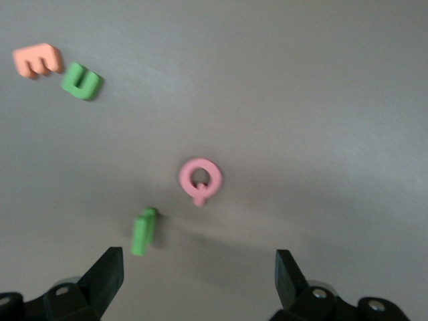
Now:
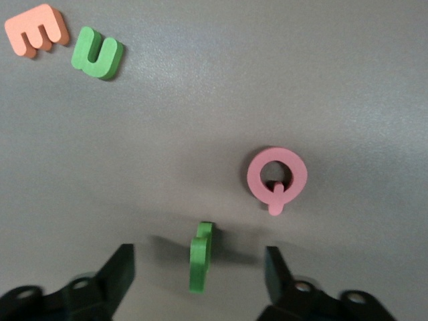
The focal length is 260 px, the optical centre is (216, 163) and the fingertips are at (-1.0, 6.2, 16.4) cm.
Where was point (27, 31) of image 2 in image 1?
[29, 59]
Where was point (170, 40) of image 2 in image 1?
[136, 77]
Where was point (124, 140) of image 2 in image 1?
[95, 144]
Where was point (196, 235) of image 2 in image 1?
[141, 214]
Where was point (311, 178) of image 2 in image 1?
[225, 182]
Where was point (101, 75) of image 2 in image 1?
[83, 97]
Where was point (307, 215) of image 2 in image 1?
[222, 207]
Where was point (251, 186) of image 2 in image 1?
[182, 184]
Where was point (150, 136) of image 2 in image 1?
[115, 143]
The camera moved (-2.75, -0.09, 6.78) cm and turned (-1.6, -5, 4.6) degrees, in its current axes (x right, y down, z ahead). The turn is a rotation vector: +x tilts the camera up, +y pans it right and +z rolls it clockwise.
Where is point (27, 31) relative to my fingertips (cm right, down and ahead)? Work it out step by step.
Same point in image 1: (29, 59)
Lens distortion: small
Corrected for the turn = (29, 59) rotated by (1.6, 5, -4.6) degrees = (52, 71)
Shift in y = 71 - 31 = 40 px
Pixels from centre = 71 - 163 = -92 px
Depth = (focal length * move down - pixels from centre * move ahead) / shift = (260 * (-0.09) - (-92) * 6.78) / 40 = (-23.4 - (-623.76)) / 40 = 600.36 / 40 = 15.0 cm
Right of the camera = (x - centre x) * depth / focal length = (27 - 216) * 15.0 / 260 = -10.9 cm
Down from the camera = (y - centre y) * depth / focal length = (31 - 163) * 15.0 / 260 = -7.6 cm
Offset = (right, down, depth) - fingertips = (-10.9, -7.6, 15.0) - (-1.0, 6.2, 16.4) = (-9.9, -13.8, -1.4) cm
Would closing now pinch that exact spot? no
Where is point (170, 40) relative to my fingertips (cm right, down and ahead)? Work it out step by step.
Same point in image 1: (136, 77)
Lens distortion: small
Corrected for the turn = (136, 77) rotated by (1.6, 5, -4.6) degrees = (153, 77)
Shift in y = 77 - 40 = 37 px
Pixels from centre = 77 - 163 = -86 px
Depth = (focal length * move down - pixels from centre * move ahead) / shift = (260 * (-0.09) - (-86) * 6.78) / 37 = (-23.4 - (-583.08)) / 37 = 559.68 / 37 = 15.1 cm
Right of the camera = (x - centre x) * depth / focal length = (170 - 216) * 15.1 / 260 = -2.7 cm
Down from the camera = (y - centre y) * depth / focal length = (40 - 163) * 15.1 / 260 = -7.1 cm
Offset = (right, down, depth) - fingertips = (-2.7, -7.1, 15.1) - (-1.0, 6.2, 16.4) = (-1.7, -13.3, -1.3) cm
Would closing now pinch that exact spot? no
